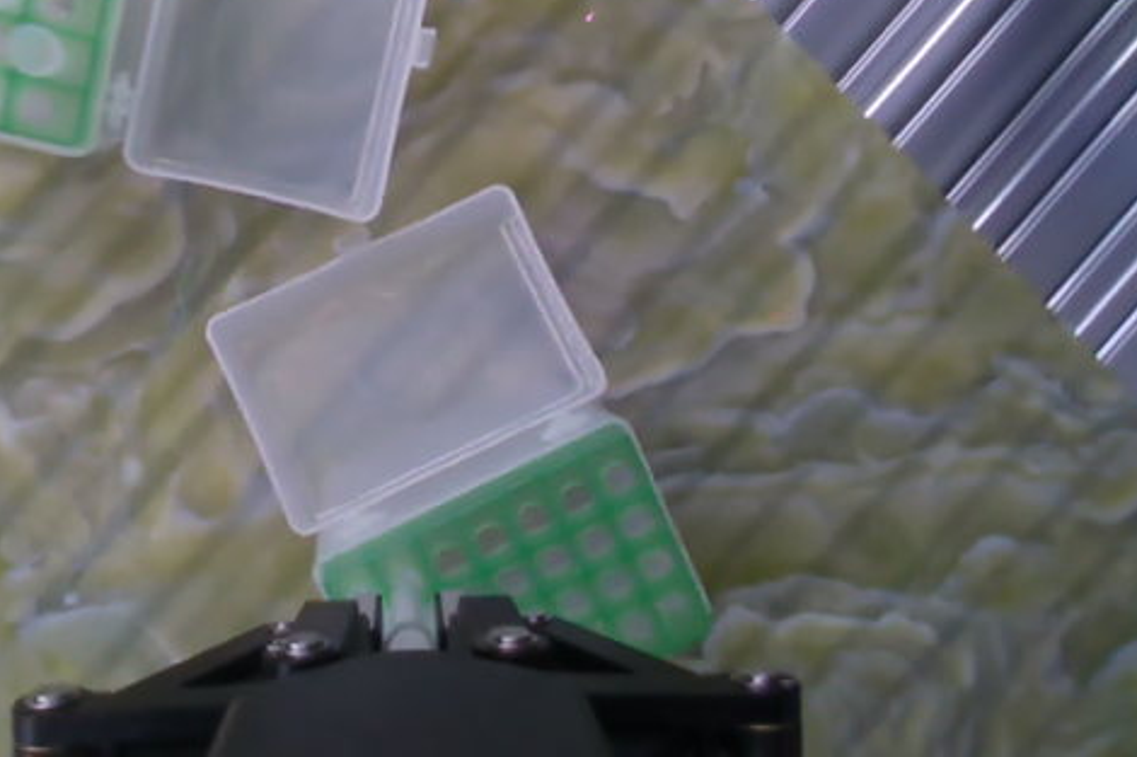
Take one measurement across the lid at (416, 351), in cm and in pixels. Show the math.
True span: about 15.3 cm
Opposite edges: (253, 429), (555, 286)
Apparent span = sqrt((555 - 253)^2 + (429 - 286)^2) = 334 px
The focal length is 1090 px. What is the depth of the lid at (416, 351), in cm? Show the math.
Distance = focal length * true span / apparent span = 1090 * 15.3 / 334 = 49.9 cm
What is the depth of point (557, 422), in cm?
40.8
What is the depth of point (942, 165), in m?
0.538
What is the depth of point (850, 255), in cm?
53.4
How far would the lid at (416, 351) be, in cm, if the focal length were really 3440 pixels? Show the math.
Distance = focal length * true span / apparent span = 3440 * 15.3 / 334 = 157.6 cm
